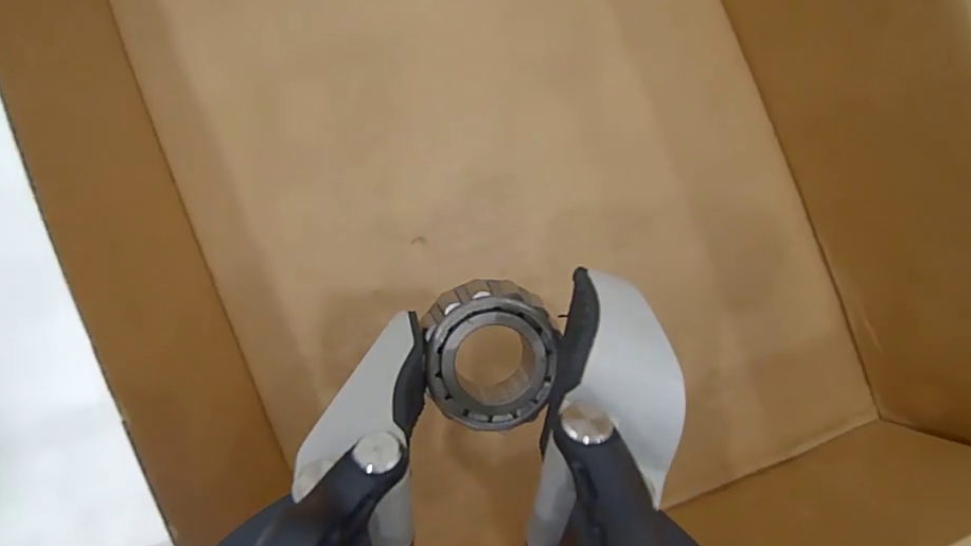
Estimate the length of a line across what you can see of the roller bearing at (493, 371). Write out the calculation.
True size ≈ 3.7 cm
Opposite edges: (487, 280), (498, 431)
Size in the image = √((498 − 487)² + (431 − 280)²) = 151 px
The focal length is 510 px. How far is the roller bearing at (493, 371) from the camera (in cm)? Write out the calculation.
Distance from the camera = focal length × true size / size in the image = 510 × 3.7 / 151 = 12.5 cm
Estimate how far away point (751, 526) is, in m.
0.14
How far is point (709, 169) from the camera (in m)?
0.17
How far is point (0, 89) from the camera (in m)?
0.12
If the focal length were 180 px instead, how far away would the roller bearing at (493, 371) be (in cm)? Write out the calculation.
Distance from the camera = focal length × true size / size in the image = 180 × 3.7 / 151 = 4.4 cm
